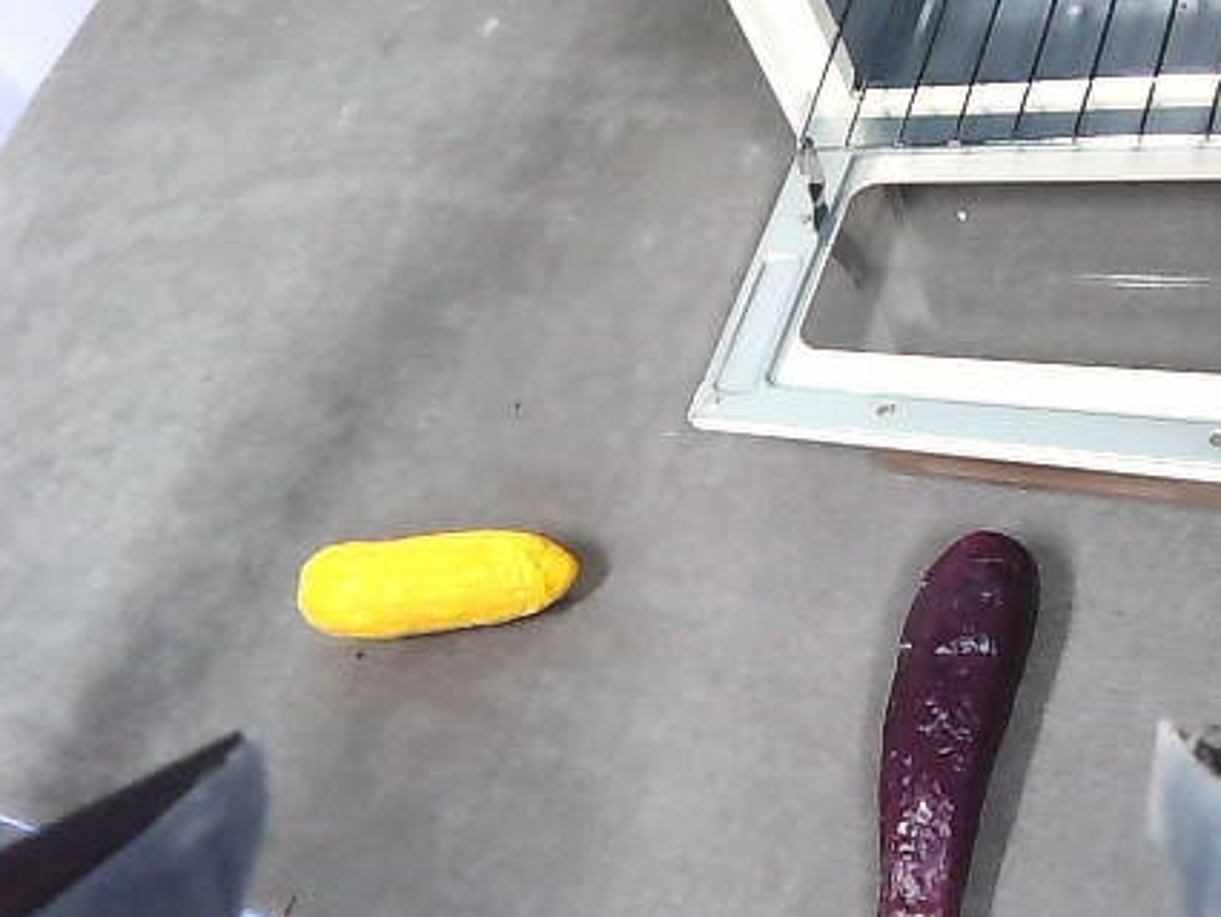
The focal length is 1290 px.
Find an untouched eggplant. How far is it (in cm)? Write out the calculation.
Pixel: (950, 723)
Edges: (880, 763), (984, 787)
Span in pixels = sqrt((984 - 880)^2 + (787 - 763)^2) = 107 px
Real span: about 3.5 cm
Depth = focal length * real span / span in pixels = 1290 * 3.5 / 107 = 42.2 cm
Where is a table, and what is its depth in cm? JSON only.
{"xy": [365, 207], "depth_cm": 73.8}
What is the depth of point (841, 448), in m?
0.54
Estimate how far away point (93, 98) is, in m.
0.91
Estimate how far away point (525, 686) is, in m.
0.55
